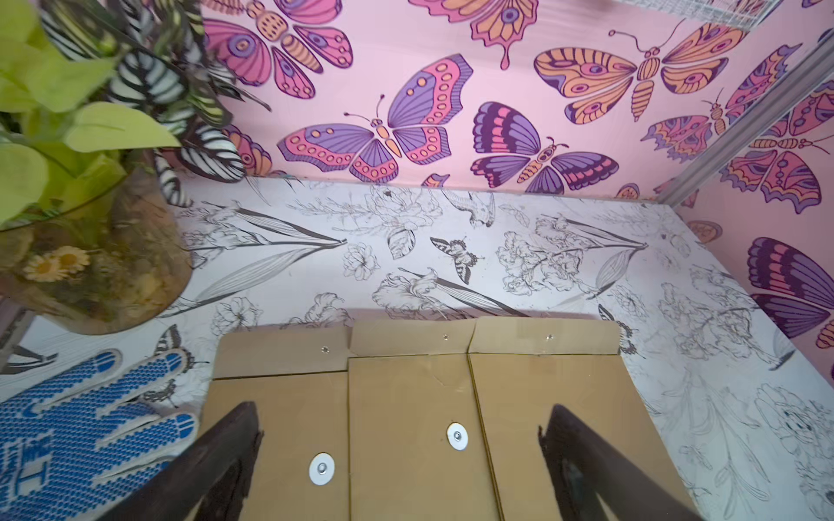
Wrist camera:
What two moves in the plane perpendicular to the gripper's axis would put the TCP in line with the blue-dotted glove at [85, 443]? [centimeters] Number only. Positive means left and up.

(+28.4, -17.2)

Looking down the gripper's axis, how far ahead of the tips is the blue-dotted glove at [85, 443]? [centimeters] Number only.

10.0

